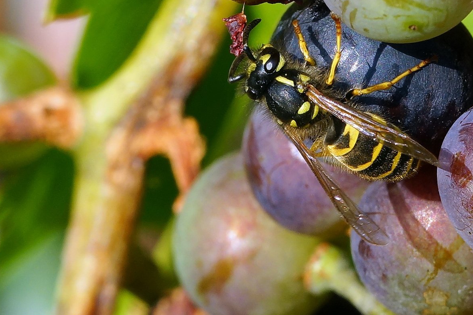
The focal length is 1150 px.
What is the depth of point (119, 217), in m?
0.128
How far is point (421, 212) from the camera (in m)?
0.091
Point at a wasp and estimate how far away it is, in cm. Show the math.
Location: (329, 121)
Endpoints: (243, 31), (389, 180)
Span in the image = sqrt((389 - 243)^2 + (180 - 31)^2) = 209 px
Physical span ≈ 1.7 cm
Depth = focal length * physical span / span in the image = 1150 * 1.7 / 209 = 9.4 cm
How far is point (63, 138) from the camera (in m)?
0.132
